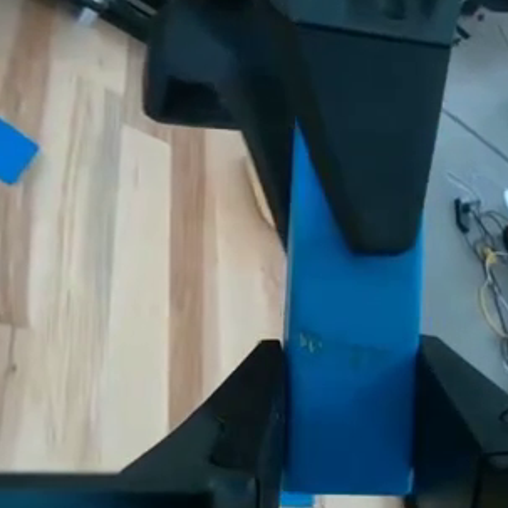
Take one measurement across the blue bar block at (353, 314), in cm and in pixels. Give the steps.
Real size ~ 2.3 cm
Opposite edges: (288, 312), (418, 316)
Size in the image = sqrt((418 - 288)**2 + (316 - 312)**2) = 130 px
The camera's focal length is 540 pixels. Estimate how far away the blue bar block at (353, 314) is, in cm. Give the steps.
Depth = focal length * real size / size in the image = 540 * 2.3 / 130 = 9.6 cm
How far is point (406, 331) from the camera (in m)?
0.096
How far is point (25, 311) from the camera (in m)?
0.306
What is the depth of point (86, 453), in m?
0.295
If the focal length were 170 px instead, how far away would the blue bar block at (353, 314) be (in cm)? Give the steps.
Depth = focal length * real size / size in the image = 170 * 2.3 / 130 = 3.0 cm
